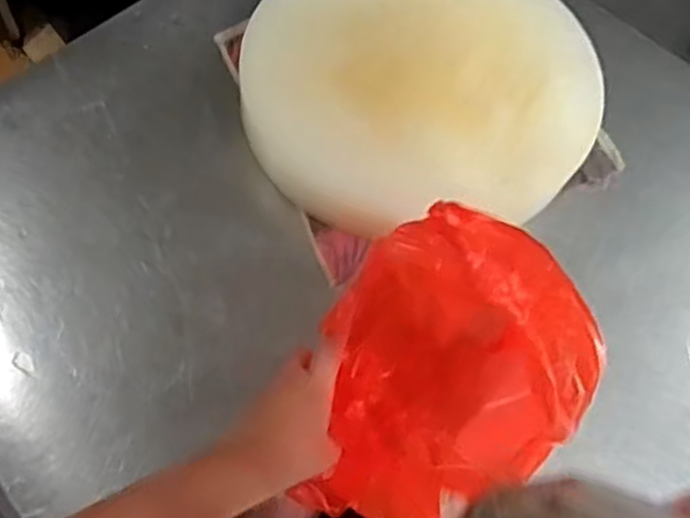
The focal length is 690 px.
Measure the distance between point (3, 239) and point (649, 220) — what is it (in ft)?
2.174

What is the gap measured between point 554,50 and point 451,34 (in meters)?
0.104

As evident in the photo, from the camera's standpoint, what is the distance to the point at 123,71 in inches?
30.04

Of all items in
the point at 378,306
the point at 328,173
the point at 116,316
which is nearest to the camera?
the point at 378,306

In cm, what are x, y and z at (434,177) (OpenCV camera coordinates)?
(8.2, -8.5, 70.6)

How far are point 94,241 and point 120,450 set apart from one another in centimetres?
21.0

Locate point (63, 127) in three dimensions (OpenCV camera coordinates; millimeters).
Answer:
(-318, -149, 724)

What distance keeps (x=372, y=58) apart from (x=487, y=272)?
16.46 inches

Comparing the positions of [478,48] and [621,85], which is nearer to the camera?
[478,48]

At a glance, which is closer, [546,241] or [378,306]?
[378,306]

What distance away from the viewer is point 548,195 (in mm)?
733

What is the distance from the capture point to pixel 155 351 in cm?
64.3

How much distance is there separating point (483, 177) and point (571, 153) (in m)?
0.094

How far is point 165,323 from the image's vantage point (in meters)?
0.654

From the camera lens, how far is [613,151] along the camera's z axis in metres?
0.793

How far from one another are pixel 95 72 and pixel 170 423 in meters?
0.409

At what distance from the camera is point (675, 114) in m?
0.837

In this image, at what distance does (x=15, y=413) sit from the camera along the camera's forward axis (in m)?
0.612

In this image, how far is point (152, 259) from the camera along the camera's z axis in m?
0.677

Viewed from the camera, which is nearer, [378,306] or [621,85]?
[378,306]

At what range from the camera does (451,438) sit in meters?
0.641

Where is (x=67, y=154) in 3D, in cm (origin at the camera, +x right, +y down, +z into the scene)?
(-30.9, -11.6, 71.7)

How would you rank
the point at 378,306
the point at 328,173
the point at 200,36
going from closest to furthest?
the point at 378,306 < the point at 328,173 < the point at 200,36
